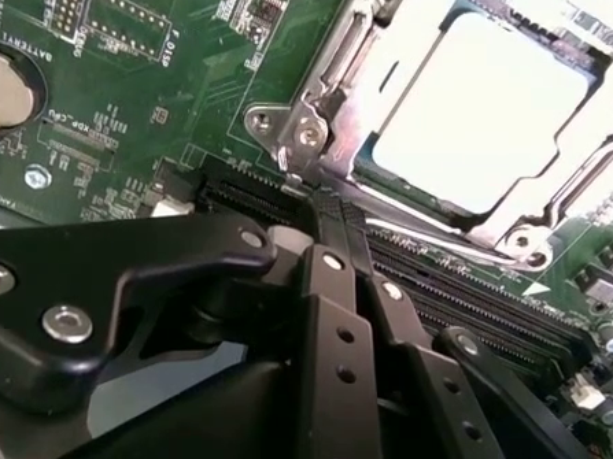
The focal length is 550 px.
### How far is the green motherboard at x=167, y=44 located from the cpu at x=483, y=111? Reply in plain English.
From the green motherboard at x=167, y=44 to the cpu at x=483, y=111 it is 8.1 centimetres.

### distance from camera to the spot at x=534, y=367? Reply in plain English.
Relative to the camera, the spot at x=534, y=367 sits at a depth of 19.0 centimetres.

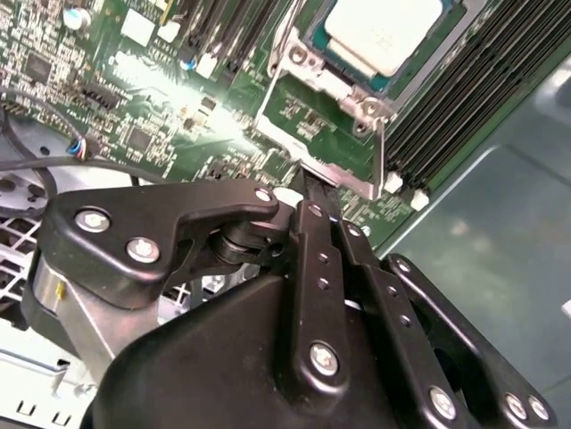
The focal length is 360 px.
### How far is the spot at x=219, y=159 located from the square cpu at x=383, y=32? Reply in plain English.
From the spot at x=219, y=159 to the square cpu at x=383, y=32 it is 10.7 centimetres.

### distance from camera to the square cpu at x=383, y=32? Reply in plain English.
Relative to the camera, the square cpu at x=383, y=32 sits at a depth of 16.4 centimetres.

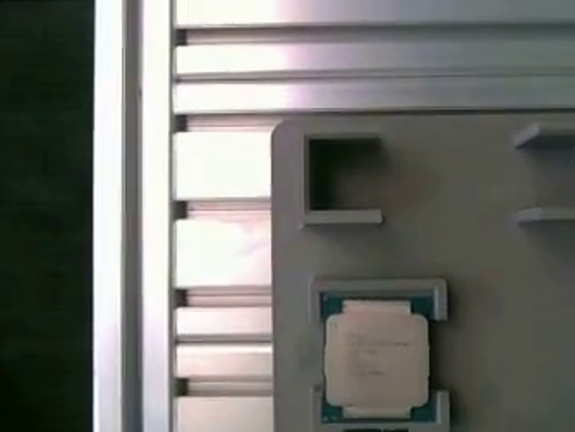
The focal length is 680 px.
### How far is the spot at x=330, y=184 located from the cpu at x=375, y=359? Reply in plain English.
From the spot at x=330, y=184 to the cpu at x=375, y=359 it is 7.8 centimetres.

### distance from camera to the cpu at x=375, y=359? Reply in plain English.
Relative to the camera, the cpu at x=375, y=359 sits at a depth of 28.3 centimetres.

